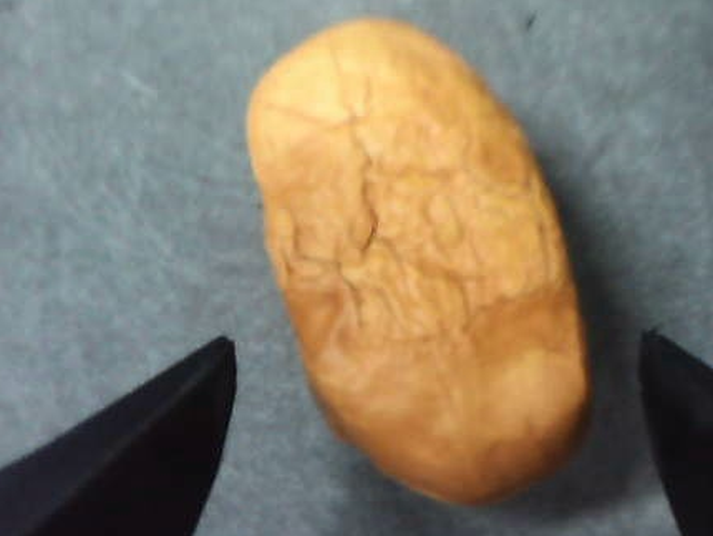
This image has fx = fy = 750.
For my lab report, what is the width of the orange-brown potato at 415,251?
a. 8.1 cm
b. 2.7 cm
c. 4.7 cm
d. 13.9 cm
c. 4.7 cm
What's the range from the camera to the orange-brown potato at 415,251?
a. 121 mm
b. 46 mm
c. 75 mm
a. 121 mm
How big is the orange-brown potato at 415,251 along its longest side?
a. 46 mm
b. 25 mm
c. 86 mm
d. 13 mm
c. 86 mm
